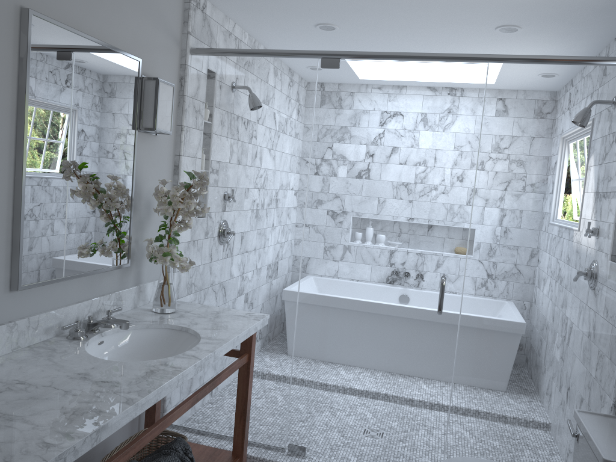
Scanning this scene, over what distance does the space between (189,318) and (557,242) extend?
15.9 ft

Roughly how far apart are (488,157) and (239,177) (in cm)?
326

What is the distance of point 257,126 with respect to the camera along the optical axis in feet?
22.3

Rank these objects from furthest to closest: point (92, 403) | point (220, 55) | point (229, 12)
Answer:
point (229, 12) → point (220, 55) → point (92, 403)

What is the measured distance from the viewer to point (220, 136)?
6.36m

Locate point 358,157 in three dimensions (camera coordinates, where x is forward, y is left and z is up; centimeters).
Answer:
(728, -69, 101)

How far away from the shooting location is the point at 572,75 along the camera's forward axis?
271 inches

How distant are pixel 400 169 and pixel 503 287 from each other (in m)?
1.99

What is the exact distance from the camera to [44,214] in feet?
6.49

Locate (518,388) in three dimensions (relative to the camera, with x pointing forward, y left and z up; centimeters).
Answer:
(563, -222, -167)

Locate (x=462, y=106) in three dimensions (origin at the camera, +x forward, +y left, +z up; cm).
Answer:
(734, -213, 172)

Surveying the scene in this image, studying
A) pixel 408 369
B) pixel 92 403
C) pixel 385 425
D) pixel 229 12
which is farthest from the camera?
pixel 408 369

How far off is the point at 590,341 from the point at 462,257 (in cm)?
196

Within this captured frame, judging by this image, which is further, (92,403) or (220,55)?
(220,55)

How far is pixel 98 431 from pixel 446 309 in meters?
5.37

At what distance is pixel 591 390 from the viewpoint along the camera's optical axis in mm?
4620

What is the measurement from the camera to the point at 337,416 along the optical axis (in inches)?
192

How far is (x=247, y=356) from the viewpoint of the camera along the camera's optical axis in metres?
2.63

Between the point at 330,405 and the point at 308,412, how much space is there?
0.22 m

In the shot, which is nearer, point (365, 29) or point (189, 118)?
point (365, 29)

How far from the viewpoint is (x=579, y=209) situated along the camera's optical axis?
6306mm

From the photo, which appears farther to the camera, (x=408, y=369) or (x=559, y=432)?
(x=408, y=369)

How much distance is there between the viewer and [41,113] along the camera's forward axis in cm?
192
